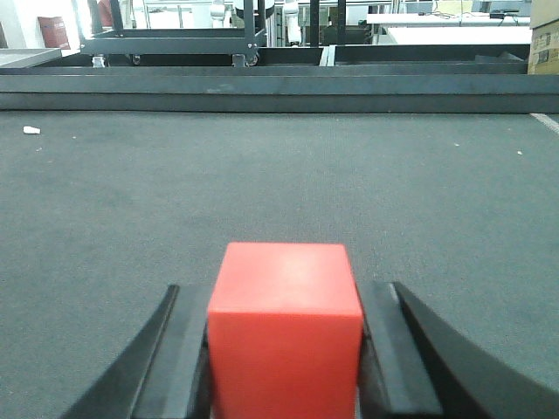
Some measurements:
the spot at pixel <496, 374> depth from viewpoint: 7 cm
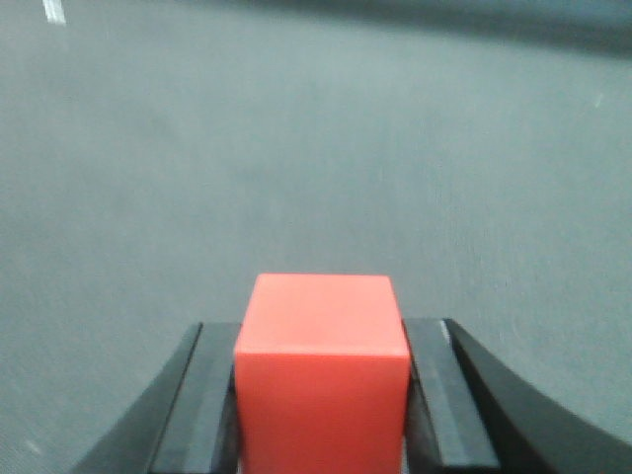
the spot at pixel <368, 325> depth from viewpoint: 10 cm
